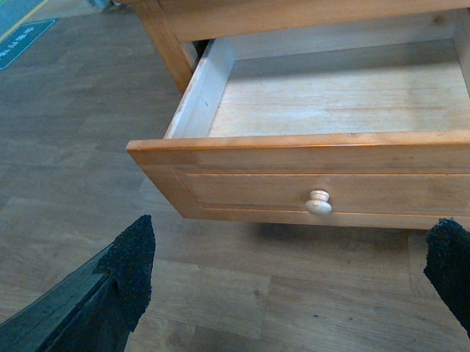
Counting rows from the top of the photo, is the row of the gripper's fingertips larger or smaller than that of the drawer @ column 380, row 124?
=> larger
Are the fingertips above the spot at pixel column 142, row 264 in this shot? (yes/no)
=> yes
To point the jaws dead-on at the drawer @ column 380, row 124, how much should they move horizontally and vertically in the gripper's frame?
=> 5.3 in right / 4.2 in down
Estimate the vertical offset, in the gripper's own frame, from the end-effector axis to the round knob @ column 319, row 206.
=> 5.2 in down
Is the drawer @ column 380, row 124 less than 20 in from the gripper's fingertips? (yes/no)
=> yes
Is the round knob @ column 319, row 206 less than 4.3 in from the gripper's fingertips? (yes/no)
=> no
